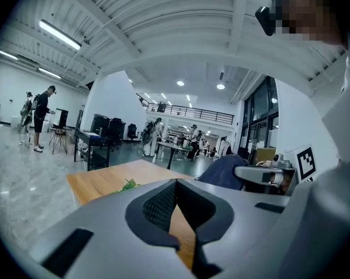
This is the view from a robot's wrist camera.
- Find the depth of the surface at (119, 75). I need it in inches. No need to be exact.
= 117
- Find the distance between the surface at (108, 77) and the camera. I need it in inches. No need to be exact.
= 96
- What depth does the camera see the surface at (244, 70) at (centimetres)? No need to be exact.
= 320
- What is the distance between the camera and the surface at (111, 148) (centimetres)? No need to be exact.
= 271
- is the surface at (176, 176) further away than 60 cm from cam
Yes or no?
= Yes
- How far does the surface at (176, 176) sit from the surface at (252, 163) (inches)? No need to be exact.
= 160
